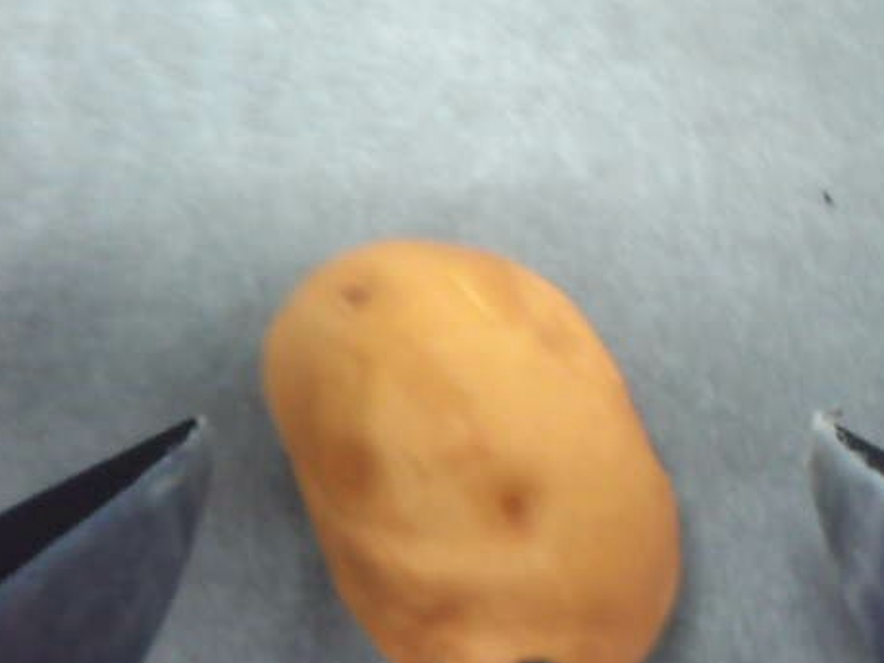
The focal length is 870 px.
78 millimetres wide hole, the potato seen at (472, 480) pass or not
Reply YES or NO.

YES.

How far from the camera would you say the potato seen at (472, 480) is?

130 millimetres.

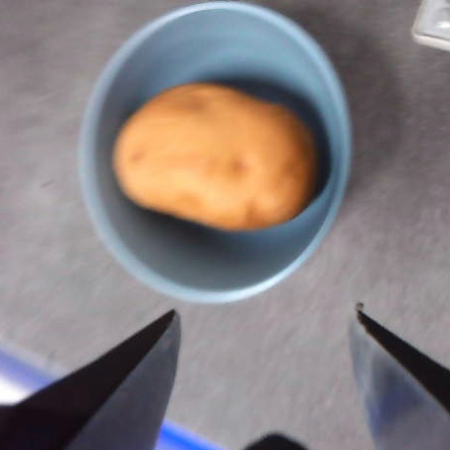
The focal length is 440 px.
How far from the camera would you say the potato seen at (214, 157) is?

176 millimetres.

